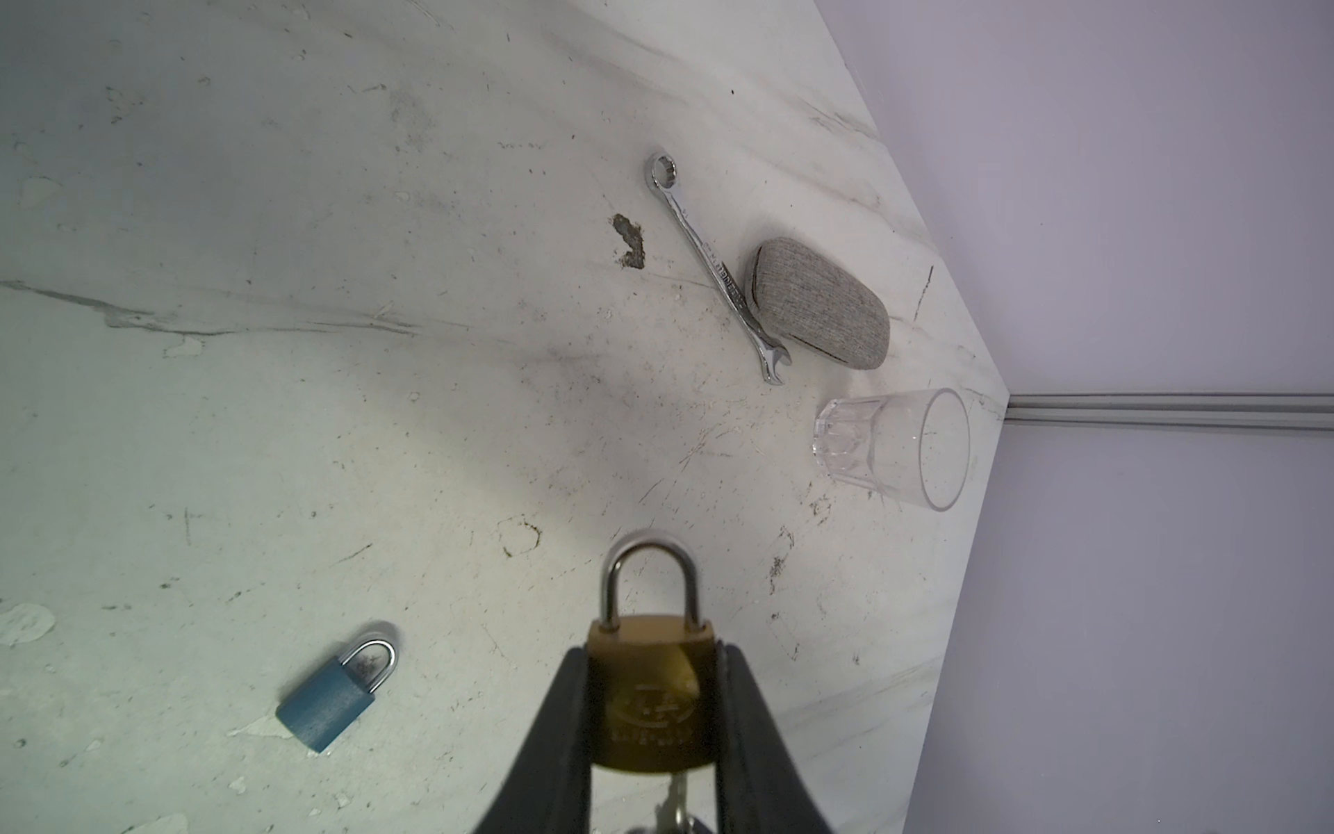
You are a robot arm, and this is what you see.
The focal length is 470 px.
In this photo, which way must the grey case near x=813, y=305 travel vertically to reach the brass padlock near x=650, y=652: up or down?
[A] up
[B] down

[B]

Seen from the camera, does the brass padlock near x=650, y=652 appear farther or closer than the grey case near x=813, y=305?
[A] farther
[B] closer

[B]

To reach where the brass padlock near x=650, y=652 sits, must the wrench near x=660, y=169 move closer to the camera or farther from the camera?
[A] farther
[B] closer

[B]

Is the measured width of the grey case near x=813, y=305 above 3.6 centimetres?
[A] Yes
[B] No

[A]

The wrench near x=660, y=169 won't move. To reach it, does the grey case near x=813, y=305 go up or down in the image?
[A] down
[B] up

[B]

